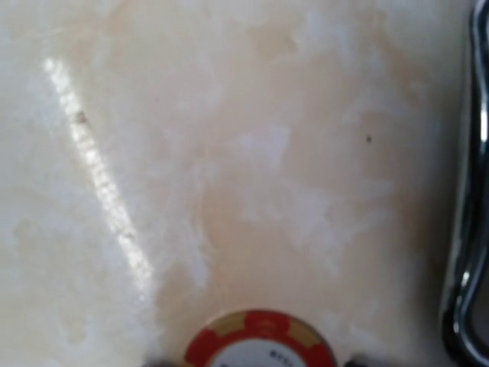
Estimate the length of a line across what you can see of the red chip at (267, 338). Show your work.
Real size ~ 3.2 cm
Endpoints: (195, 338), (322, 338)
Apparent size = 322 - 195 = 127 px
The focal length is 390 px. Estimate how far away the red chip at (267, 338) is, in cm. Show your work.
Distance from the camera = focal length * real size / apparent size = 390 * 3.2 / 127 = 9.8 cm
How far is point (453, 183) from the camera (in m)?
0.090
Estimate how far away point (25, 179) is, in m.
0.095
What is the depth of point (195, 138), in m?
0.093
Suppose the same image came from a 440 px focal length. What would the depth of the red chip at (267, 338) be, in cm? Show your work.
Distance from the camera = focal length * real size / apparent size = 440 * 3.2 / 127 = 11.1 cm
